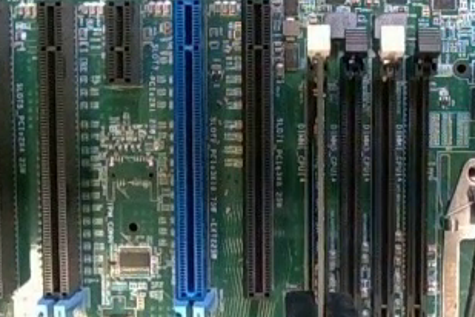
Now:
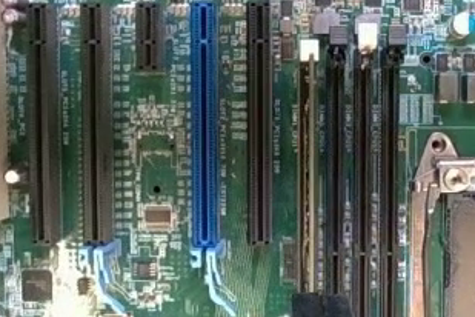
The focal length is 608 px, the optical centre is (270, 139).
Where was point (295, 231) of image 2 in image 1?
[302, 278]
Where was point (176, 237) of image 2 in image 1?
[156, 285]
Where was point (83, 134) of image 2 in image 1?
[42, 161]
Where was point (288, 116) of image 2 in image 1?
[293, 138]
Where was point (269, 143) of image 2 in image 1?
[270, 171]
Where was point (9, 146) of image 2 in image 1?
out of view
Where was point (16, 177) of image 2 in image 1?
out of view
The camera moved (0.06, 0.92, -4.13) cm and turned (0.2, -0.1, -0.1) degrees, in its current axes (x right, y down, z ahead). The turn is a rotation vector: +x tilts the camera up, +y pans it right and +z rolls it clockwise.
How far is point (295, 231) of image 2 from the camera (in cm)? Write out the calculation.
Same point in image 1: (302, 278)
Lens distortion: small
Corrected for the turn = (302, 278) rotated by (-0.2, 0.1, 0.1) degrees = (303, 280)
Disparity in y = 280 - 231 = 49 px
Pixels from centre = 280 - 139 = 141 px
Depth = (focal length * move down - pixels from centre * move ahead) / disparity = (608 * 0.92 - 141 * (-4.13)) / 49 = (559.36 - (-582.33)) / 49 = 1141.69 / 49 = 23.3 cm
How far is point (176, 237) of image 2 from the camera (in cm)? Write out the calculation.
Same point in image 1: (156, 285)
Lens distortion: small
Corrected for the turn = (156, 285) rotated by (-0.2, 0.1, 0.1) degrees = (157, 287)
Disparity in y = 287 - 237 = 50 px
Pixels from centre = 287 - 139 = 148 px
Depth = (focal length * move down - pixels from centre * move ahead) / disparity = (608 * 0.92 - 148 * (-4.13)) / 50 = (559.36 - (-611.24)) / 50 = 1170.6 / 50 = 23.4 cm
